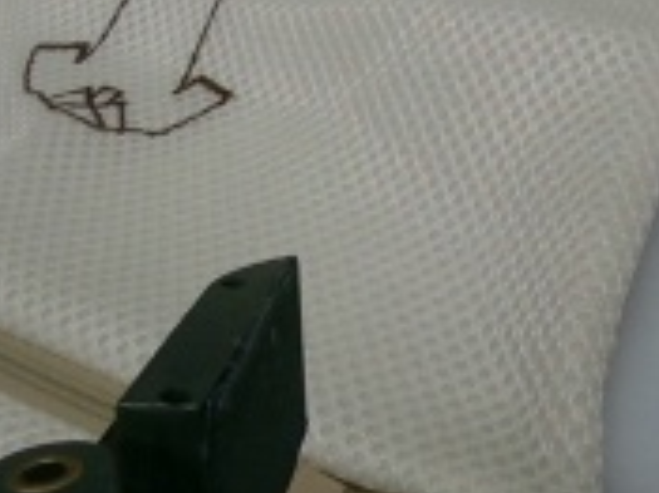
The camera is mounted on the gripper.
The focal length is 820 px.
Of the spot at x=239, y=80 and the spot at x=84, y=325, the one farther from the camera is the spot at x=239, y=80.
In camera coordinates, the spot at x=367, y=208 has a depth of 18.5 cm.
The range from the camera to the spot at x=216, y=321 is 8.6 cm.
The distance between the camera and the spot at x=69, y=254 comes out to 19.5 cm.
